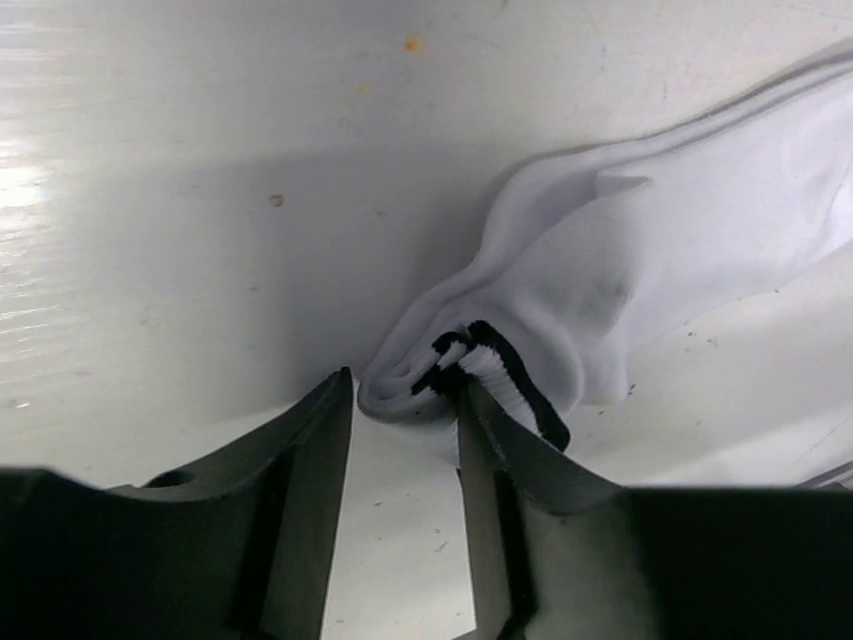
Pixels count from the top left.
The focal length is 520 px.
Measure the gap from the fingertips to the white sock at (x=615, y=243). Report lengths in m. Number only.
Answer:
0.079
